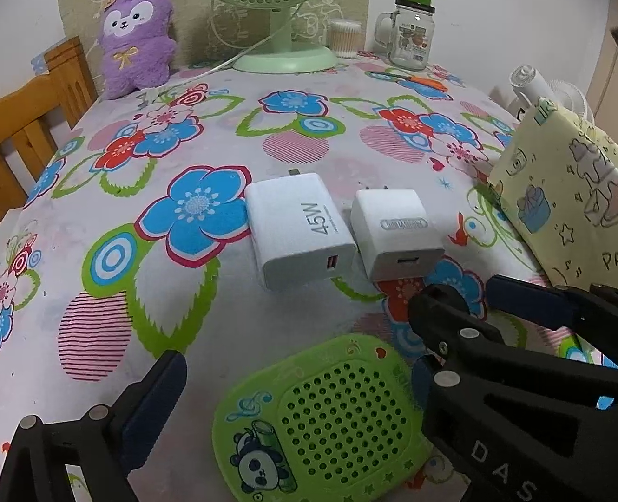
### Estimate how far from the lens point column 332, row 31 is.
413 millimetres

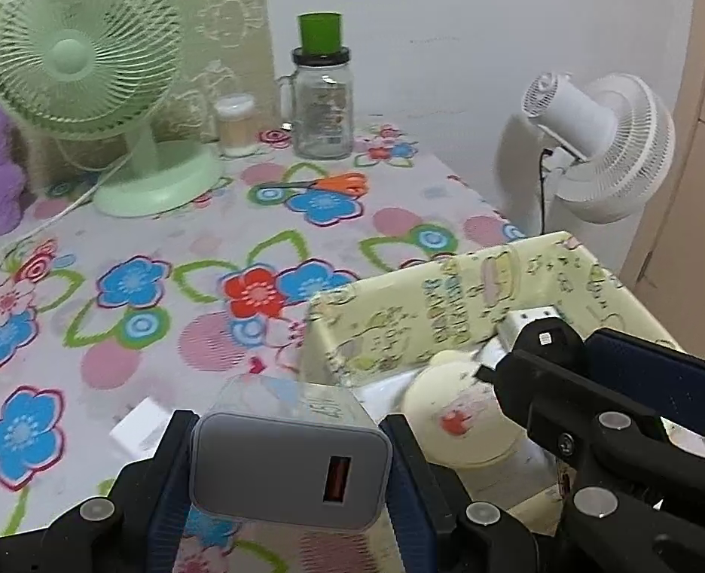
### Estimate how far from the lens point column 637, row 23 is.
795 millimetres

